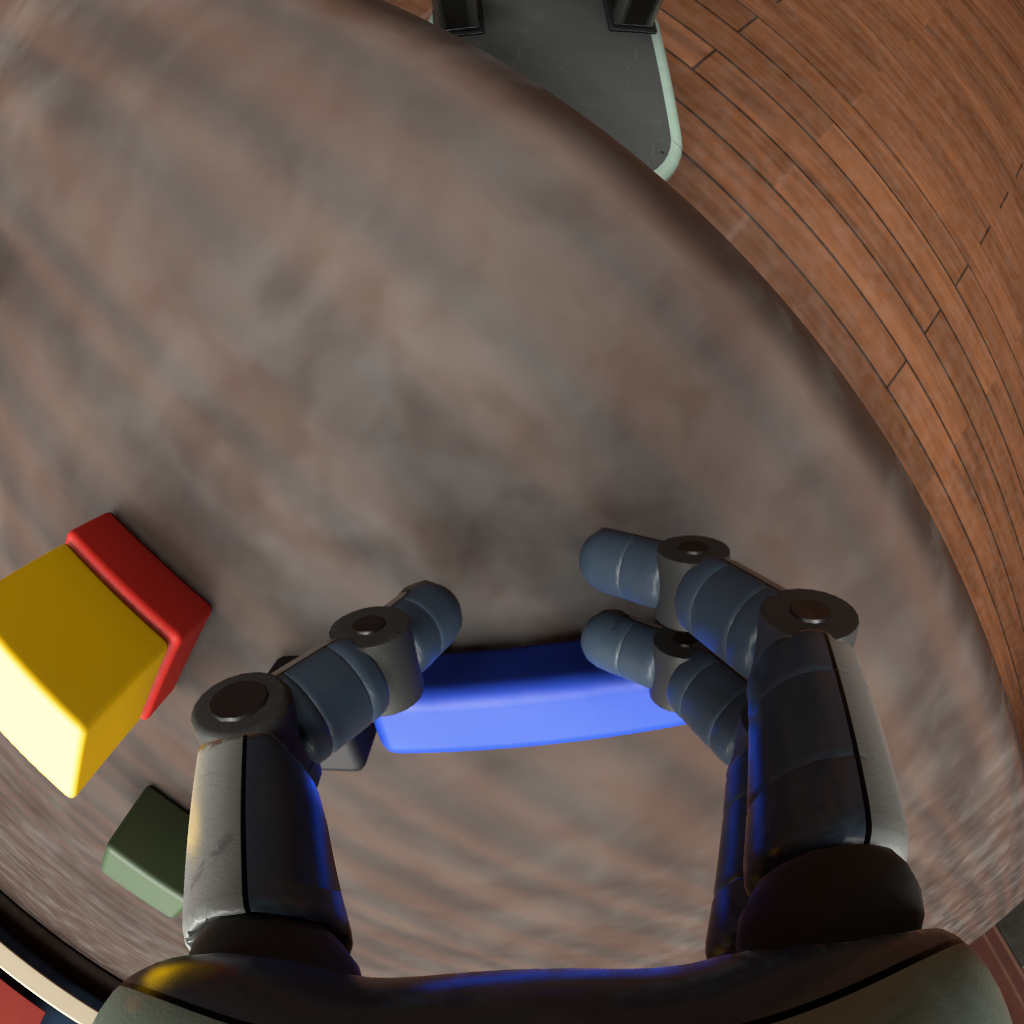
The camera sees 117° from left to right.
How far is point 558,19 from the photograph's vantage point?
0.65 meters

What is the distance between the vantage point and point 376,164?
111 millimetres

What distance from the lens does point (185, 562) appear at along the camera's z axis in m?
0.15

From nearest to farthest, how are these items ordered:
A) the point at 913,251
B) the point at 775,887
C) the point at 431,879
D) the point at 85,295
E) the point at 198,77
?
1. the point at 775,887
2. the point at 198,77
3. the point at 85,295
4. the point at 431,879
5. the point at 913,251

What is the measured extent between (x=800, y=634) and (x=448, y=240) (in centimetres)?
12.1

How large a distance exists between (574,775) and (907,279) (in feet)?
5.28

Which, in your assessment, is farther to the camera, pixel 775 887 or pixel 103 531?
pixel 103 531

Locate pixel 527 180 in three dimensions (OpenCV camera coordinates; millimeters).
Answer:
(4, -88, 113)

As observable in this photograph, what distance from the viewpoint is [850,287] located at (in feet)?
3.42

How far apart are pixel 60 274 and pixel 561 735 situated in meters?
0.23

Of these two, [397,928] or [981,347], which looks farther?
[981,347]

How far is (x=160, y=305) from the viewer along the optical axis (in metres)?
0.12

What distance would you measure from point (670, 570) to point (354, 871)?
0.753 ft

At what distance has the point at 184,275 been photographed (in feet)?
0.39

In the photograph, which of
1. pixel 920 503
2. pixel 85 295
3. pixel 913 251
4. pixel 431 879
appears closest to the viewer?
pixel 85 295

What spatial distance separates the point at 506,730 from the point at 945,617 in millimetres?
190

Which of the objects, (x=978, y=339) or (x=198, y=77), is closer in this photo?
(x=198, y=77)

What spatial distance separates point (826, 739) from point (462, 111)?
0.513ft

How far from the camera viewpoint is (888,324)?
106.8cm

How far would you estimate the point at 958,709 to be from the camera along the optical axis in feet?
0.57

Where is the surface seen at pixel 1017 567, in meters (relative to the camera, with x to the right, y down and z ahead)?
(2.101, 0.231, 1.308)

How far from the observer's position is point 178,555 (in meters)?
0.15

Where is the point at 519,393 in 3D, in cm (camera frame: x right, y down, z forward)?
(0.2, -3.2, 13.1)
